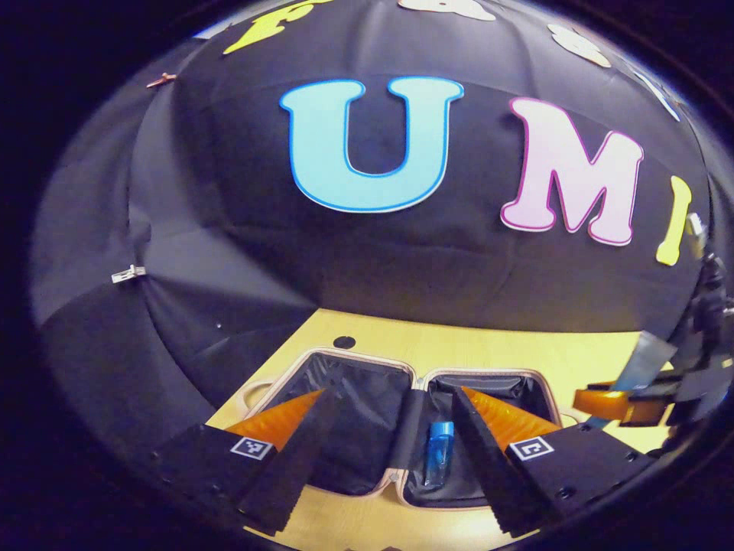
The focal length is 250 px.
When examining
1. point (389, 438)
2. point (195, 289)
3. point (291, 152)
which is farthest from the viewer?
point (195, 289)

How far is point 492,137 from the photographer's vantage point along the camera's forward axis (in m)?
0.302

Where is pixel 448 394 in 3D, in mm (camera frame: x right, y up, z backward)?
(129, -223, -342)

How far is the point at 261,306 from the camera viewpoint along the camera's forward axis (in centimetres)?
60.6

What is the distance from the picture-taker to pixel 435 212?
396 mm

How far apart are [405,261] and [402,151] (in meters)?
0.234

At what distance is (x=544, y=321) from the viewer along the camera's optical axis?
47.4cm

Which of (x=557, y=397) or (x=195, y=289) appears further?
(x=195, y=289)

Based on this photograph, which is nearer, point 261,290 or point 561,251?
point 561,251

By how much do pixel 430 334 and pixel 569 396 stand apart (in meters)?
0.380

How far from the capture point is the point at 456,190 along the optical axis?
365 millimetres

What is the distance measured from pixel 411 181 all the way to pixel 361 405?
404 mm

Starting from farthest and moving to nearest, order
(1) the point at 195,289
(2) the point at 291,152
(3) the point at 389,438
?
(1) the point at 195,289
(2) the point at 291,152
(3) the point at 389,438

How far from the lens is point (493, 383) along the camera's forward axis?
0.331 metres

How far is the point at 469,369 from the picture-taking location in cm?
34.9

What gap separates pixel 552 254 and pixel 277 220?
0.570 m

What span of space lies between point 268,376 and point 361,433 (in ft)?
0.830

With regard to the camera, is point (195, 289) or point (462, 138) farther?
point (195, 289)

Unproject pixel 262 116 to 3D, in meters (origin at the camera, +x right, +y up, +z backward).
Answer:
(-0.212, 0.343, -0.343)

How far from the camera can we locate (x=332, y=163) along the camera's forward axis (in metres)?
0.371

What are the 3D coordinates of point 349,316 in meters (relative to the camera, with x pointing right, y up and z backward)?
(-0.048, -0.121, -0.628)

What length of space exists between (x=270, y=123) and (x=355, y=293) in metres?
0.453

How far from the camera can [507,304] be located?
18.60 inches
